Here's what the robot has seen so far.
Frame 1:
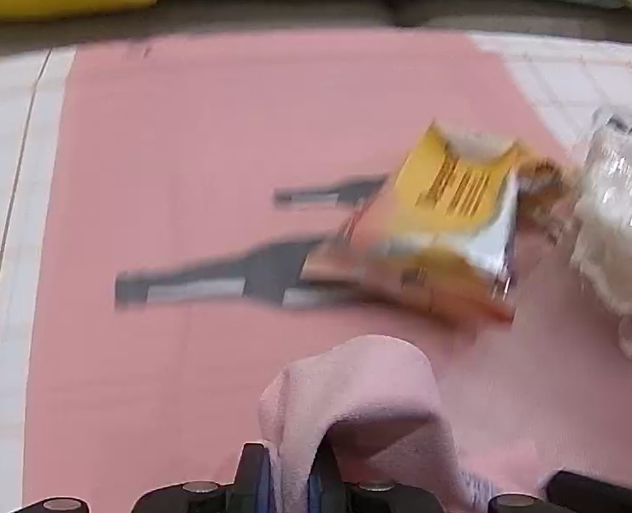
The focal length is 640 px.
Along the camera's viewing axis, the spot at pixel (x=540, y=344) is 25 centimeters out.
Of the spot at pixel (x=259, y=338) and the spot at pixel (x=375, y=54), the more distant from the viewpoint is the spot at pixel (x=375, y=54).
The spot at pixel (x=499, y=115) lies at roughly 38 centimeters from the camera.
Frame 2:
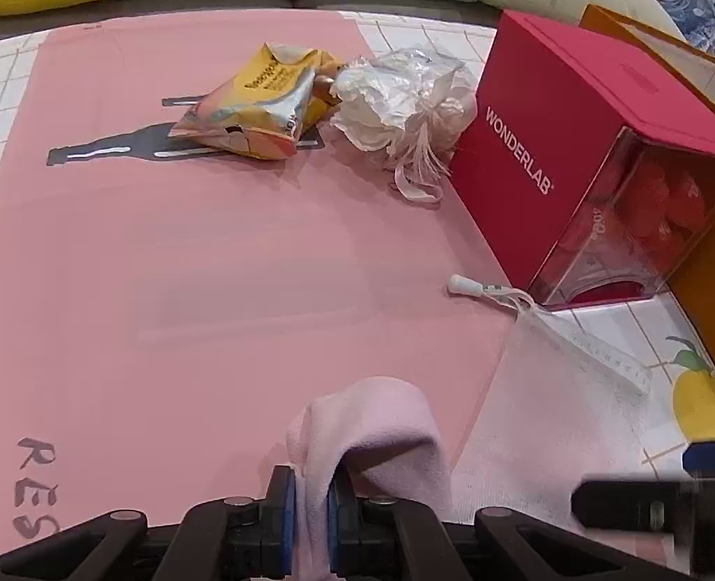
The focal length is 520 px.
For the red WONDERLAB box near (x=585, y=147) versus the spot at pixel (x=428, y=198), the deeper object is the spot at pixel (x=428, y=198).
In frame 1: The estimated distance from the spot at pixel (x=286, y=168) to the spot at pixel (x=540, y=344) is 15 centimeters.
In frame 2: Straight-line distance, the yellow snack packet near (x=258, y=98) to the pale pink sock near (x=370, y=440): 22 centimeters.
